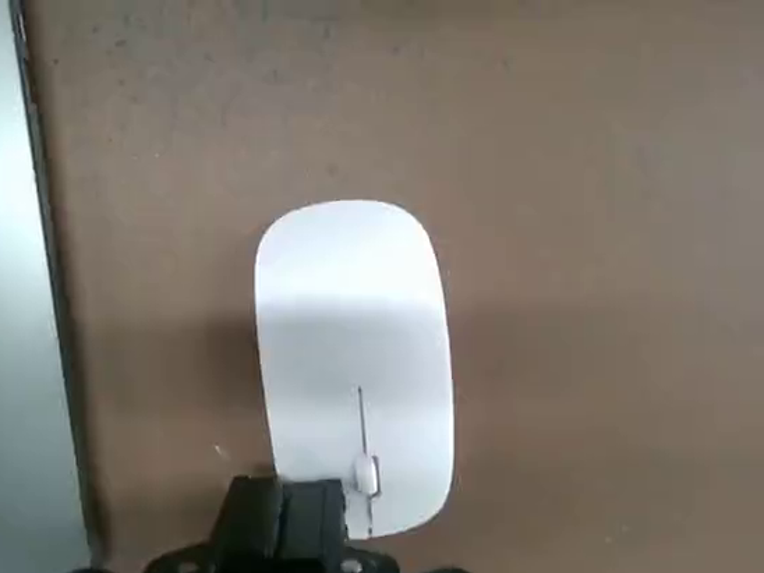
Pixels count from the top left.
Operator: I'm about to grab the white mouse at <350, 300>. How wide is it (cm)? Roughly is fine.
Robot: 6 cm
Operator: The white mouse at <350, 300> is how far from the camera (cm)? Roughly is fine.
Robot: 17 cm
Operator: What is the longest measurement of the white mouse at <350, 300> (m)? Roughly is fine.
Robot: 0.11 m
